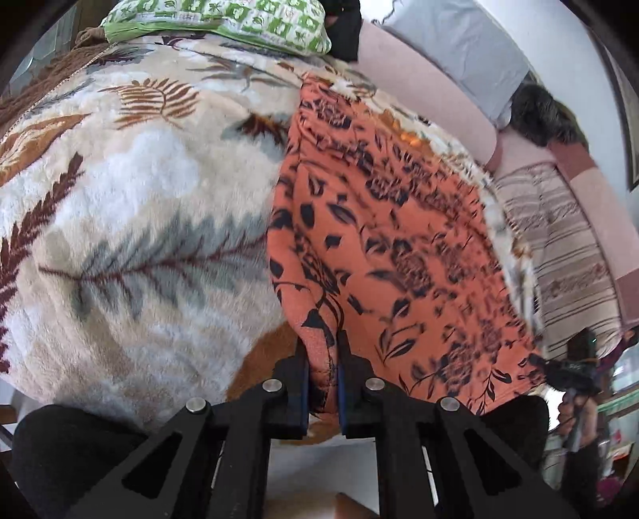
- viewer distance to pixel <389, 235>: 10 inches
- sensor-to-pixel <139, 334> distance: 5 inches
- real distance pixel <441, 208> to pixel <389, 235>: 7 inches
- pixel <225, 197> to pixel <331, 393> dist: 6 inches
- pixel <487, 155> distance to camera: 26 inches
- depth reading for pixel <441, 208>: 14 inches
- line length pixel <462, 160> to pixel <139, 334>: 34 inches
